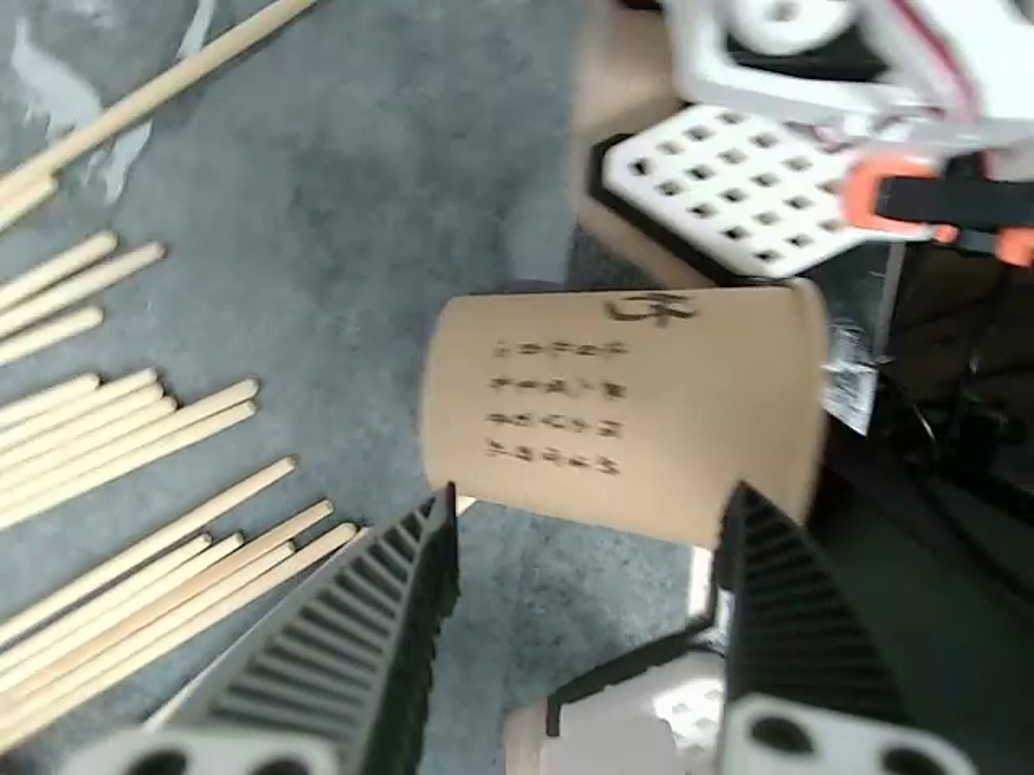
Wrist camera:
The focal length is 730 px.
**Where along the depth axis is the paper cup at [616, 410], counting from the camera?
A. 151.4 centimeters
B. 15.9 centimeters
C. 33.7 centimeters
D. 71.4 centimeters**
B

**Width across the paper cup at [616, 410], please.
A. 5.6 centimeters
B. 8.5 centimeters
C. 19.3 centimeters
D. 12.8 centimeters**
A

